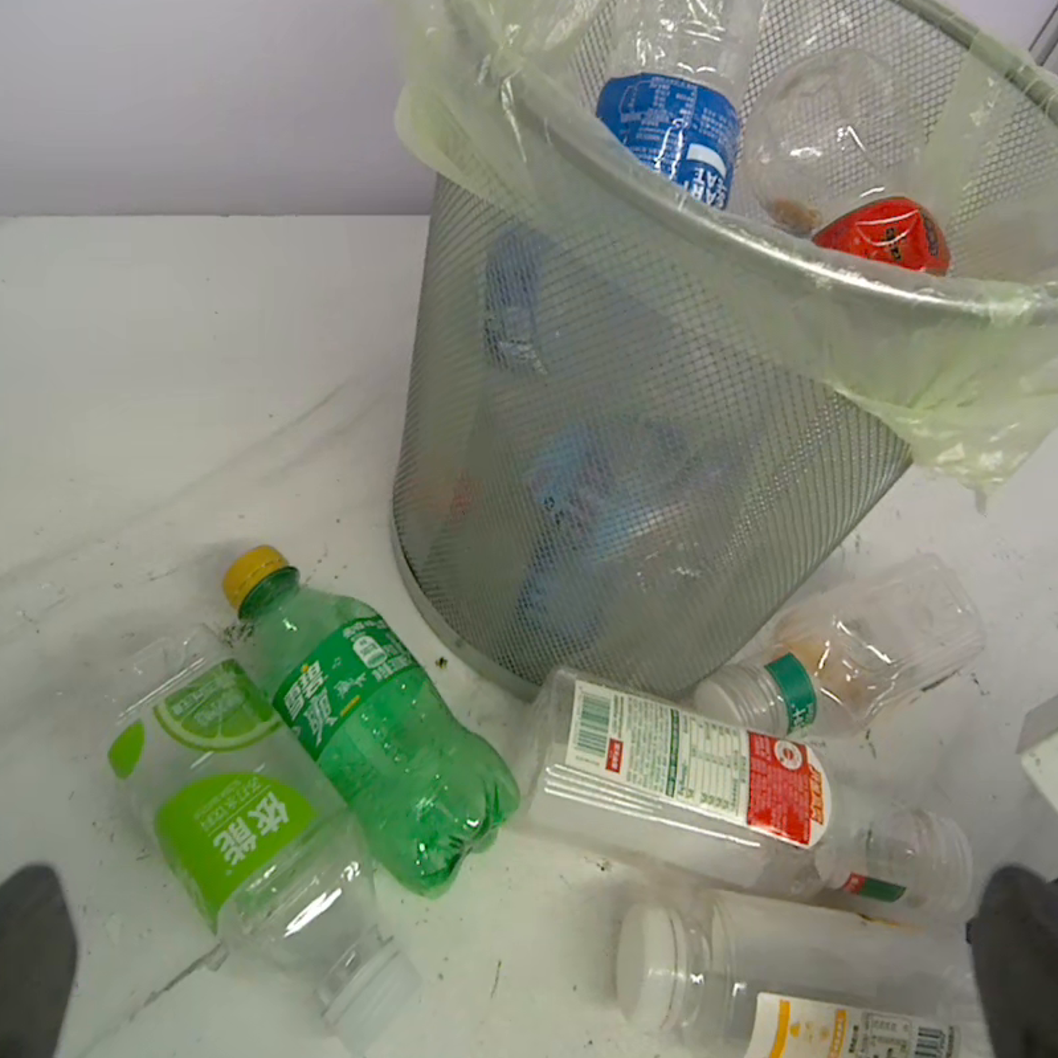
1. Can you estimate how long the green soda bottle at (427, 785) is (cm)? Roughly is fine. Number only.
16
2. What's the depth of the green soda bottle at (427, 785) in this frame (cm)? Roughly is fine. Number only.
36
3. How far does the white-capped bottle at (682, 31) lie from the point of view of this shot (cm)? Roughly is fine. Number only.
43
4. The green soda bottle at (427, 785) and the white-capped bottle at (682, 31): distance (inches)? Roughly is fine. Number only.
13
